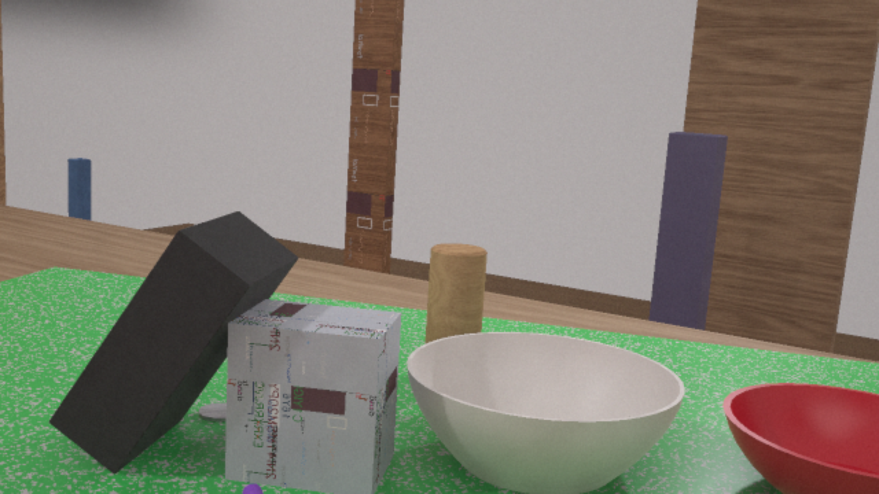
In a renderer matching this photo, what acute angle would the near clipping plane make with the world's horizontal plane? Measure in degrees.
80
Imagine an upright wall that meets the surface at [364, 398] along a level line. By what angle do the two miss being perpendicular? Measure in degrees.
90
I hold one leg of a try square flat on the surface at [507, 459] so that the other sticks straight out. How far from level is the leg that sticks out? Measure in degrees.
33
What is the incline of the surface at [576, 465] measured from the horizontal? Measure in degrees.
57
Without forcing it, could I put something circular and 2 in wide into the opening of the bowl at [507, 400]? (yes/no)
yes
